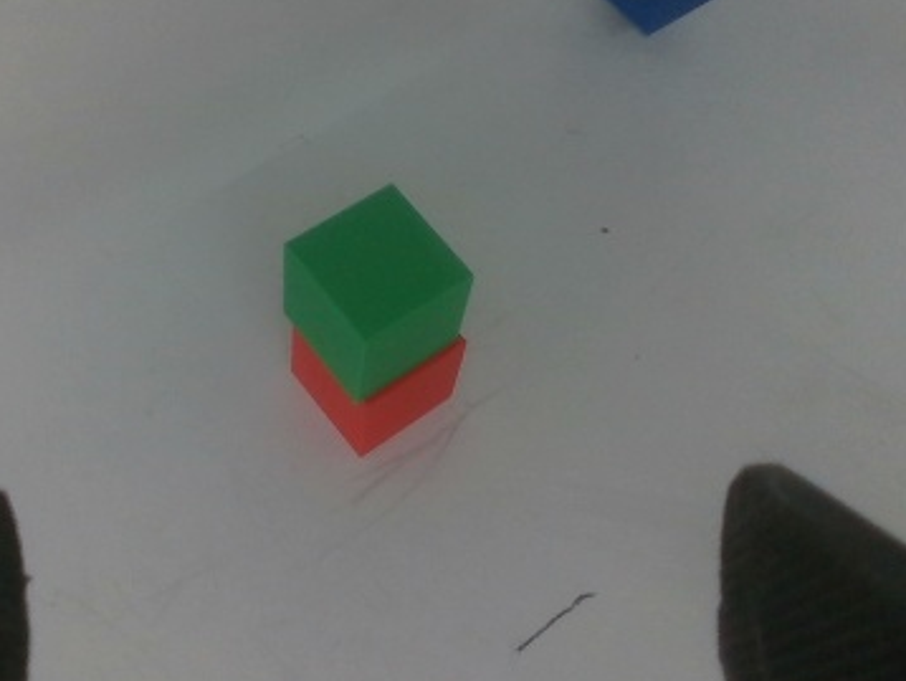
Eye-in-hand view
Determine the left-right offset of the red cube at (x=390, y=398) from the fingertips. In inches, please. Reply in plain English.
0.6 inches right.
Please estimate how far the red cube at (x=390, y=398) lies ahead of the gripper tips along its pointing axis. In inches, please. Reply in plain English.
Something like 11.8 inches.
